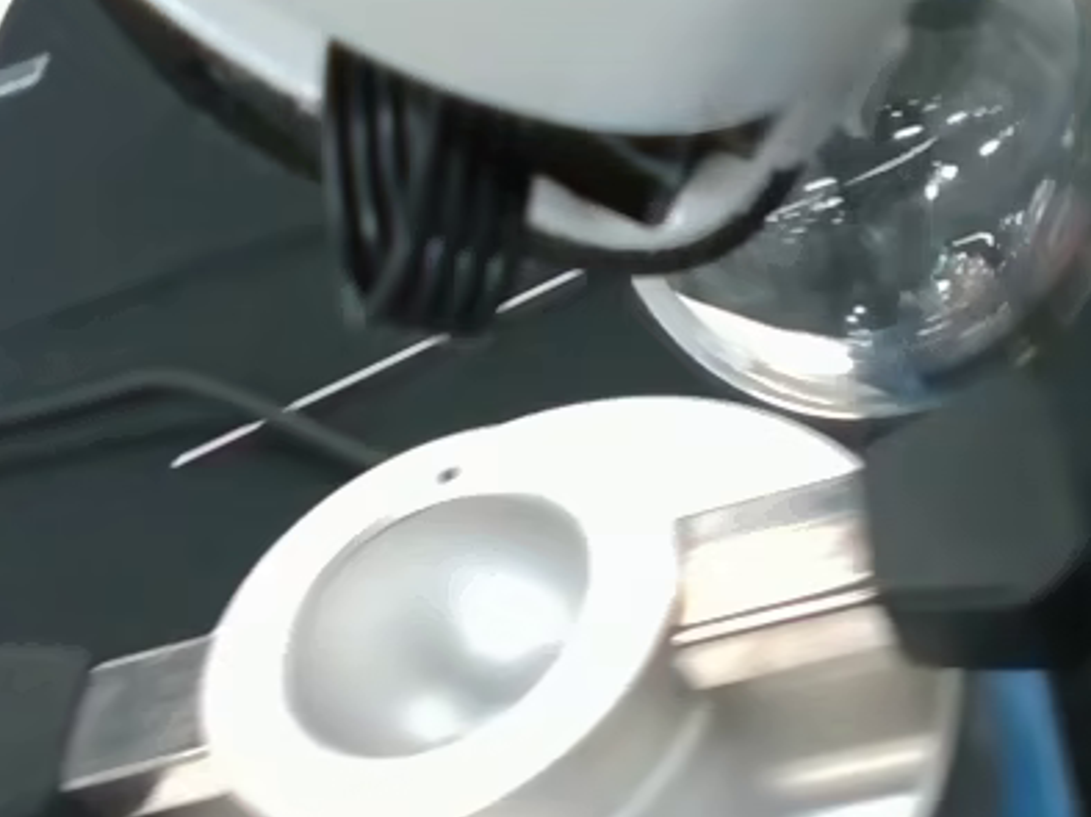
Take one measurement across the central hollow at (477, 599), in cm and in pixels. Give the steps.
True size ≈ 5.0 cm
Edge pixels: (295, 709), (582, 536)
Size in pixels = sqrt((582 - 295)^2 + (709 - 536)^2) = 335 px
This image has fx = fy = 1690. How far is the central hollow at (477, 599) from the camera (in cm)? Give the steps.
Depth = focal length * true size / size in pixels = 1690 * 5.0 / 335 = 25.2 cm
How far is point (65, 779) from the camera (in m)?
0.266
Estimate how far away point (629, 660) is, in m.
0.232
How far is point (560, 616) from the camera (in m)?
0.255
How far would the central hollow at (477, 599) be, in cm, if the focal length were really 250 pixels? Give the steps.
Depth = focal length * true size / size in pixels = 250 * 5.0 / 335 = 3.7 cm
